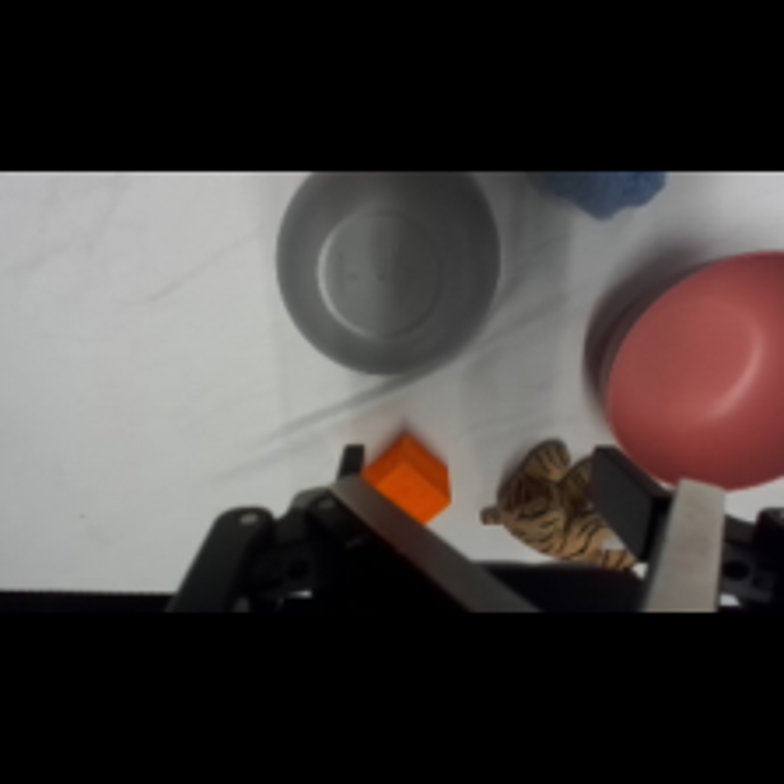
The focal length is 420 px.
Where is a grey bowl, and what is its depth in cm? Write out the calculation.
Location: (386, 274)
Opposite edges: (281, 273), (498, 273)
Apparent size = 498 - 281 = 217 px
Actual size ≈ 16.7 cm
Depth = focal length * actual size / apparent size = 420 * 16.7 / 217 = 32.3 cm
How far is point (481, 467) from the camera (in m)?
0.398
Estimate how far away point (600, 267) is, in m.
0.331
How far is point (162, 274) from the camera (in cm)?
35.0
